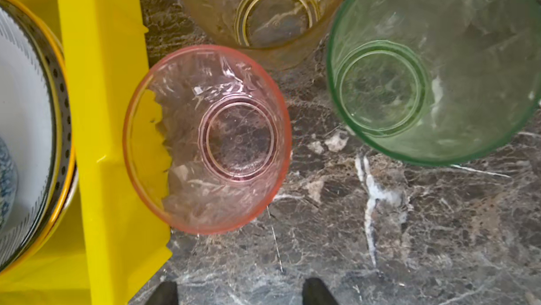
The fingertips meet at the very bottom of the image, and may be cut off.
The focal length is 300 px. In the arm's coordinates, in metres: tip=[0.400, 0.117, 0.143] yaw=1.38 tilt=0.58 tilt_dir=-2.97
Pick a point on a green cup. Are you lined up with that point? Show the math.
Green cup: at (437, 55)
Where the gripper would land: (277, 211)
Gap right in the image ~ 0.104 m
Gap up in the image ~ 0.099 m
Image right, in the arm's axes = (cos(yaw), sin(yaw)) = (cos(1.38), sin(1.38)) = (0.190, 0.982)
Image up, in the arm's axes = (-sin(yaw), cos(yaw)) = (-0.982, 0.190)
Move = gap right * image right + gap up * image up = 0.104 * (0.190, 0.982) + 0.099 * (-0.982, 0.190) = (-0.077, 0.121) m
Goal = tip + move = (0.400, 0.117) + (-0.077, 0.121) = (0.323, 0.238) m
Length of the move = sqrt((-0.077)**2 + 0.121**2) = 0.143 m
Lined up (within 0.02 m)? 0.143 >= 0.02, so no
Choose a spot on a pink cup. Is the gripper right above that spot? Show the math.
Pink cup: at (207, 138)
Where the gripper would land: (277, 211)
Gap right in the image ~ -0.054 m
Gap up in the image ~ 0.051 m
Image right, in the arm's axes = (cos(yaw), sin(yaw)) = (cos(1.38), sin(1.38)) = (0.190, 0.982)
Image up, in the arm's axes = (-sin(yaw), cos(yaw)) = (-0.982, 0.190)
Move = gap right * image right + gap up * image up = -0.054 * (0.190, 0.982) + 0.051 * (-0.982, 0.190) = (-0.060, -0.043) m
Goal = tip + move = (0.400, 0.117) + (-0.060, -0.043) = (0.340, 0.074) m
Length of the move = sqrt((-0.060)**2 + (-0.043)**2) = 0.074 m
Lined up (within 0.02 m)? 0.074 >= 0.02, so no
